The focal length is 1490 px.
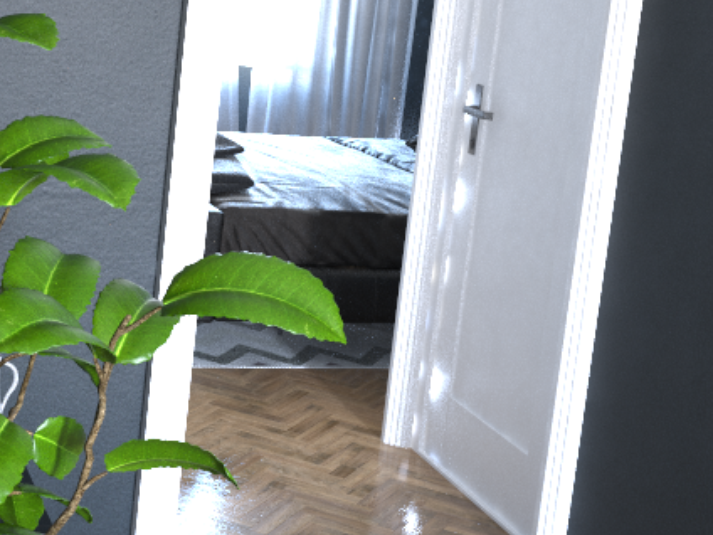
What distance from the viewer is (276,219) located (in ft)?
17.9

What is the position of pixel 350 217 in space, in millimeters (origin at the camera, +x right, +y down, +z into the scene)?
(-24, -186, 5571)

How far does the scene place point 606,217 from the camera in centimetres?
374

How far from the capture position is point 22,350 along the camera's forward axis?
1.94 m

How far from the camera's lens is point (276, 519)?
161 inches

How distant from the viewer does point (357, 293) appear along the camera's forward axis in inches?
217

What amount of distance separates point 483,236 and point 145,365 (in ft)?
4.45

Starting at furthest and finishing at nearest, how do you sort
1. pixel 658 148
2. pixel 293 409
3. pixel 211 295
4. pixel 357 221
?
pixel 357 221
pixel 293 409
pixel 658 148
pixel 211 295

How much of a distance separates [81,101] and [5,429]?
4.23 feet

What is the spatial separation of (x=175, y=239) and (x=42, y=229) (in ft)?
0.98

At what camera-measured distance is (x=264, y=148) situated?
6.40 meters

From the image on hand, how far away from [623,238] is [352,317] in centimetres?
197

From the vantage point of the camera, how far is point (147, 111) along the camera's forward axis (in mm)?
3269

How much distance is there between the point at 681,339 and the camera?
137 inches

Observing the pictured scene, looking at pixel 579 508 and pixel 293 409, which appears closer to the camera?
pixel 579 508

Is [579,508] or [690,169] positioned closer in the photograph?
[690,169]

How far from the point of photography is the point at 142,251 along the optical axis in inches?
132

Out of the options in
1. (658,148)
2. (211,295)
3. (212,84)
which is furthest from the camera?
(658,148)

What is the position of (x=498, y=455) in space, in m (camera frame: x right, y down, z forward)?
(0.40, 0.52, 4.31)

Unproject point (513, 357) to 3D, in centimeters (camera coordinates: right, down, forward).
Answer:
(43, 25, 425)

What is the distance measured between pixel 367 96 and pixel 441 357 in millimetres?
3975

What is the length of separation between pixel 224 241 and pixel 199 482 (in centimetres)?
132

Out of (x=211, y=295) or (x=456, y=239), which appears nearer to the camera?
(x=211, y=295)
